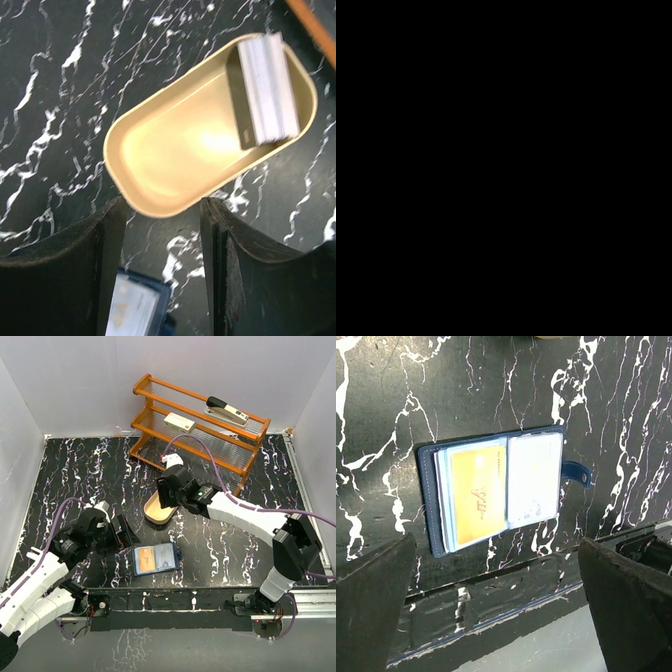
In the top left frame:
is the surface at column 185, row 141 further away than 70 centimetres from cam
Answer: No.
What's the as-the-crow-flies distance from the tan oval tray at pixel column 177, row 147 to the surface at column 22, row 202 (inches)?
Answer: My estimate is 7 inches.
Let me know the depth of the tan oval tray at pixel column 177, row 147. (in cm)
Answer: Its depth is about 28 centimetres.
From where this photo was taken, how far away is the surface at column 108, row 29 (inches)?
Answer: About 12 inches from the camera.
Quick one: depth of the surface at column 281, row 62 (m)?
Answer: Depth: 0.22 metres.
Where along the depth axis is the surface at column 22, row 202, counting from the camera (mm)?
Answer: It's roughly 316 millimetres from the lens.
